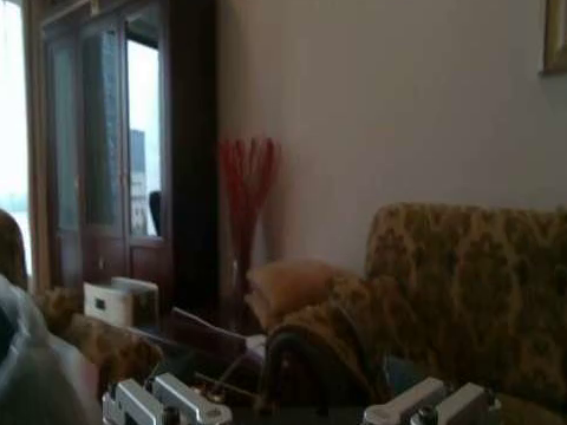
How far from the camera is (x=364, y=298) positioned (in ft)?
4.317

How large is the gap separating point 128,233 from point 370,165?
1.589 metres

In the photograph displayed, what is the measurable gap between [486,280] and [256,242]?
1354mm

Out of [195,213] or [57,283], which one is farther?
[57,283]

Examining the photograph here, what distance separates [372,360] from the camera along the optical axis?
123.3cm

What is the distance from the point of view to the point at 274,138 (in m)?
2.382

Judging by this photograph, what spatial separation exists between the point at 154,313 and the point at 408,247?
1369mm

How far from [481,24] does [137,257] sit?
2.142m

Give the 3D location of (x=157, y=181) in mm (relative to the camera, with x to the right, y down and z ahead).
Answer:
(-794, -149, 2389)

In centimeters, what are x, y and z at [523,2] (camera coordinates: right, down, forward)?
(102.0, -66.7, 170.4)

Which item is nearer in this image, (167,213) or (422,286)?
(422,286)

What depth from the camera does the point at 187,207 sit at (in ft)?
7.835

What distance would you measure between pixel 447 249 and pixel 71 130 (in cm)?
272.6

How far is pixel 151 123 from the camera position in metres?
2.402

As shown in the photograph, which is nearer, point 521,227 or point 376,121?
point 521,227

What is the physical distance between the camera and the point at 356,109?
210.0cm

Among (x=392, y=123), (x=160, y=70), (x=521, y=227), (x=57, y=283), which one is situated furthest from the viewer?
(x=57, y=283)

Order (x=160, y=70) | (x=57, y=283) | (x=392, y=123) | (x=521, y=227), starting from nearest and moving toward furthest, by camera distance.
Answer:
(x=521, y=227) → (x=392, y=123) → (x=160, y=70) → (x=57, y=283)

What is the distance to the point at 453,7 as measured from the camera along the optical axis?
185.3 centimetres

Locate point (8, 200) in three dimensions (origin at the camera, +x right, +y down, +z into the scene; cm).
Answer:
(-221.1, -7.7, 297.5)

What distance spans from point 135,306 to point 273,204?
922 millimetres

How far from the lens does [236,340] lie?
1662mm

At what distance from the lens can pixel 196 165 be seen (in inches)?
96.64
